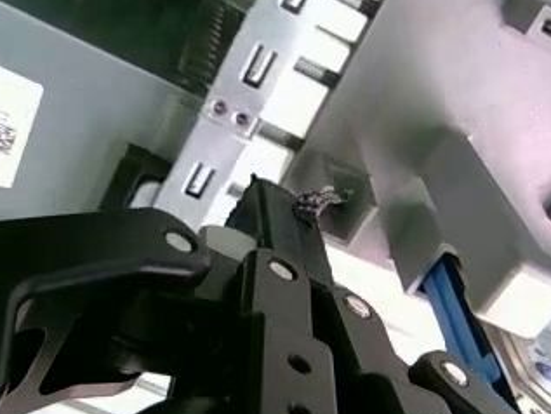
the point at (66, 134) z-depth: 8 in
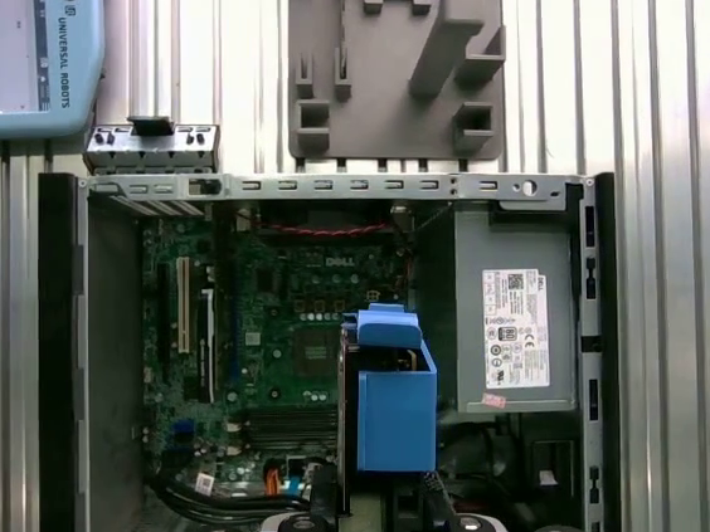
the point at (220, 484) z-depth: 17 in
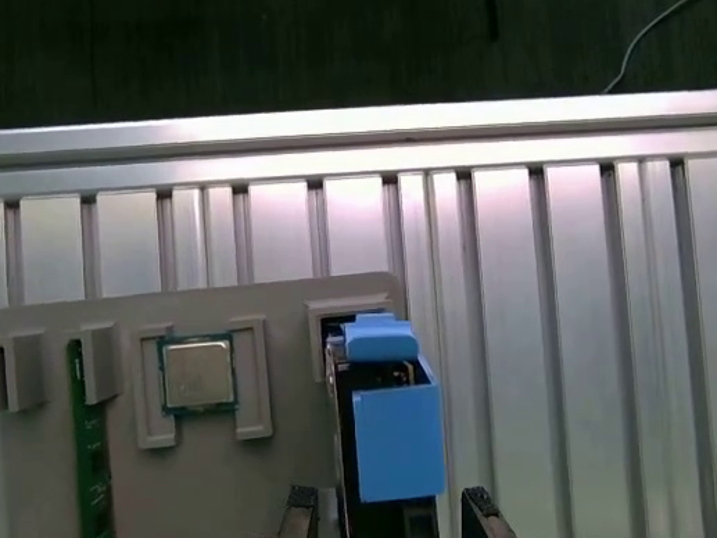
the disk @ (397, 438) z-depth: 5 in
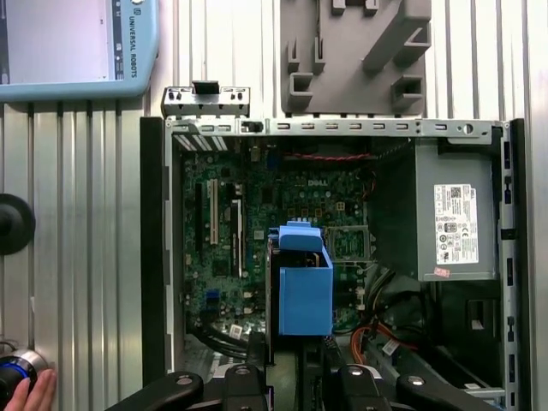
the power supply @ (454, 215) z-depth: 13 in
